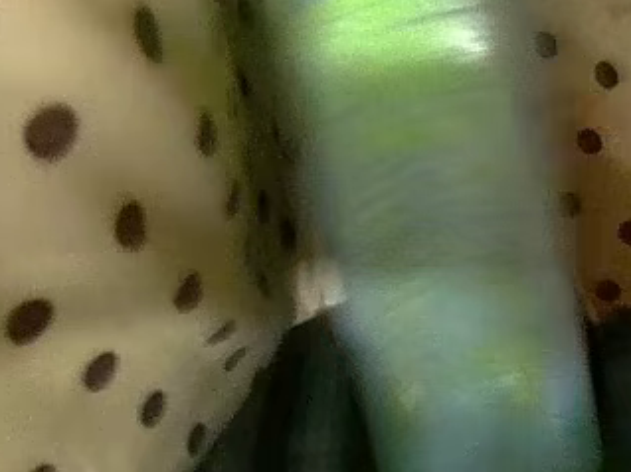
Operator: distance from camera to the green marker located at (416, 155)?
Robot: 0.077 meters
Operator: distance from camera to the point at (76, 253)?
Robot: 0.068 meters
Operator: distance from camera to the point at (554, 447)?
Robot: 0.078 meters
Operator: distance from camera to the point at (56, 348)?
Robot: 0.069 meters
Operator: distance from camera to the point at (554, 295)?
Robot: 0.077 meters
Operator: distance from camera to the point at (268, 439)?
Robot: 0.074 meters
